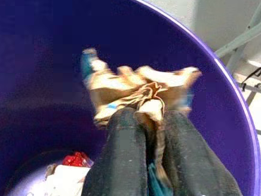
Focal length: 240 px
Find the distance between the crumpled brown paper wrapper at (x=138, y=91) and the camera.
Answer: Approx. 10.5 centimeters.
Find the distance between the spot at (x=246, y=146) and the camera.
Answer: Approx. 18.6 centimeters.
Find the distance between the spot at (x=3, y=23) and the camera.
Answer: Approx. 23.0 centimeters.
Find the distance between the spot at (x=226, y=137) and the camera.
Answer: Approx. 21.0 centimeters.
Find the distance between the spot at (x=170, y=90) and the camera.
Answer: Approx. 10.0 centimeters.
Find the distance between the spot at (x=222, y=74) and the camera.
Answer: Approx. 22.2 centimeters.
